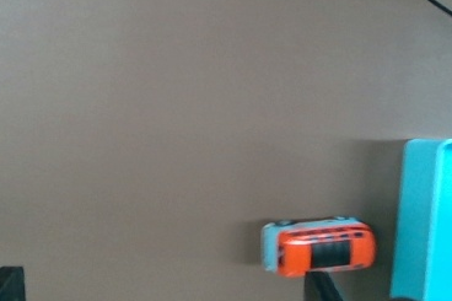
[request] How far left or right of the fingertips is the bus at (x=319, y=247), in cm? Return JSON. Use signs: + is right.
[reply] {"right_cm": 14.0}
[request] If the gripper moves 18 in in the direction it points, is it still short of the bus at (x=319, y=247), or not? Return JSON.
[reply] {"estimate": false}
